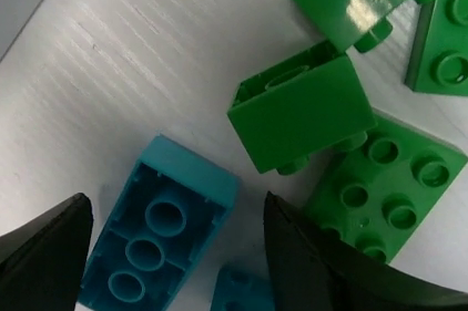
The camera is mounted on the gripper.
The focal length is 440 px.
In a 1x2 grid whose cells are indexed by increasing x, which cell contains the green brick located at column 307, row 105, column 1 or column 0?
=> column 1
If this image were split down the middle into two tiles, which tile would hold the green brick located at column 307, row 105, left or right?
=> right
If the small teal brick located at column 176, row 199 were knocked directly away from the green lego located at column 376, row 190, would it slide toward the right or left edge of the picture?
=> left
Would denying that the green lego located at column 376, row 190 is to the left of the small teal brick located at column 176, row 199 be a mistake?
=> no
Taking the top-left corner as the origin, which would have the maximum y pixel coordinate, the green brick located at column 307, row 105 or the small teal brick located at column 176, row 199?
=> the small teal brick
